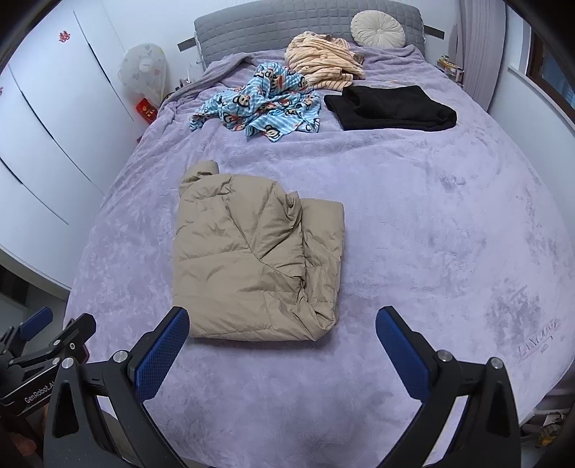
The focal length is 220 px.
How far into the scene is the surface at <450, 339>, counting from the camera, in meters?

0.282 m

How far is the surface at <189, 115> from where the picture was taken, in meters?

0.812 m

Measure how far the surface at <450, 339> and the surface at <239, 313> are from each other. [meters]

0.359 m

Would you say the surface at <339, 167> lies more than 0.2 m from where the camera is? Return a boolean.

True

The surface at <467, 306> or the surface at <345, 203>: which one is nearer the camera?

The surface at <467, 306>

